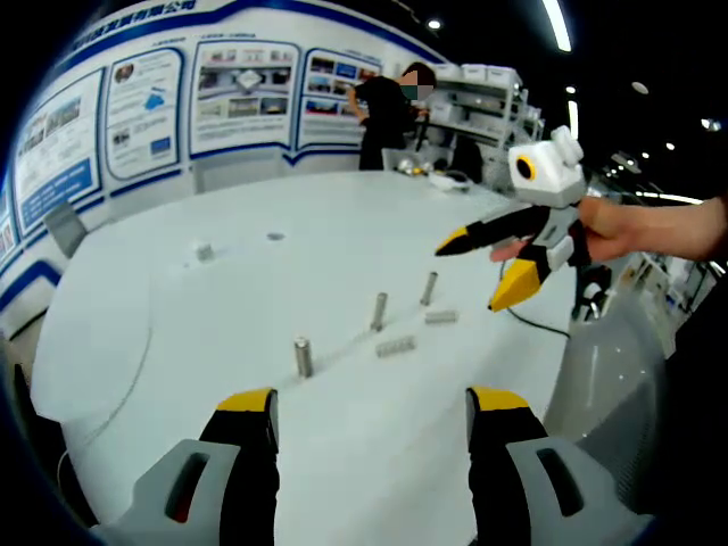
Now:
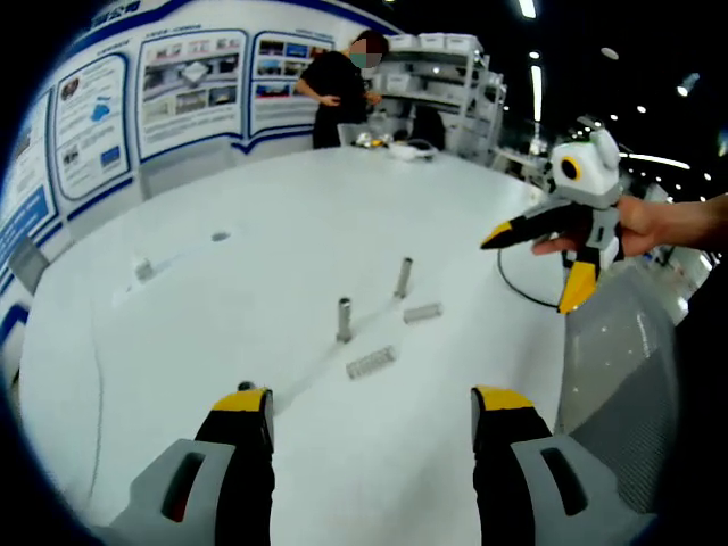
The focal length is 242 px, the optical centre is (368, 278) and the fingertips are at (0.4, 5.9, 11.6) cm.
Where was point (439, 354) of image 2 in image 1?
[451, 349]
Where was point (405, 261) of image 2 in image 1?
[431, 274]
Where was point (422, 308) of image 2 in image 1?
[441, 314]
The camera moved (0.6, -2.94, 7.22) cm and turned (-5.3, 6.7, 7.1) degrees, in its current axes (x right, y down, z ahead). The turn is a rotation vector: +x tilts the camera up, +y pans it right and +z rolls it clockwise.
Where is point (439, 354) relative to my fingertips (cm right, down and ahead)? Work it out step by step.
Same point in image 1: (451, 349)
Lens distortion: small
With the camera's turn undone = (451, 349) rotated by (5.3, -6.7, -7.1) degrees = (425, 315)
Shift in y = 315 - 354 = -39 px
Pixels from centre = 315 - 278 = 37 px
Depth = (focal length * move down - pixels from centre * move ahead) / shift = (242 * (-2.94) - 37 * 7.22) / (-39) = (-711.48 - 267.14) / (-39) = -978.62 / (-39) = 25.1 cm
Right of the camera: about 7.9 cm
Down from the camera: about 8.4 cm
Offset = (right, down, depth) - fingertips = (7.9, 8.4, 25.1) - (0.4, 5.9, 11.6) = (7.5, 2.5, 13.5) cm
Is that point where the fingertips would close? no
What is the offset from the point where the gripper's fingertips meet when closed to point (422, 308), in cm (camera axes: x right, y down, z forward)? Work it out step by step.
Same point in image 1: (441, 314)
Lens distortion: small
With the camera's turn undone = (441, 314) rotated by (5.3, -6.7, -7.1) degrees = (413, 283)
Shift in y = 283 - 308 = -25 px
Pixels from centre = 283 - 278 = 5 px
Depth = (focal length * move down - pixels from centre * move ahead) / shift = (242 * (-2.94) - 5 * 7.22) / (-25) = (-711.48 - 36.1) / (-25) = -747.58 / (-25) = 29.9 cm
Right of the camera: about 6.9 cm
Down from the camera: about 3.8 cm
Offset = (right, down, depth) - fingertips = (6.9, 3.8, 29.9) - (0.4, 5.9, 11.6) = (6.5, -2.1, 18.3) cm
Is that point where the fingertips would close? no
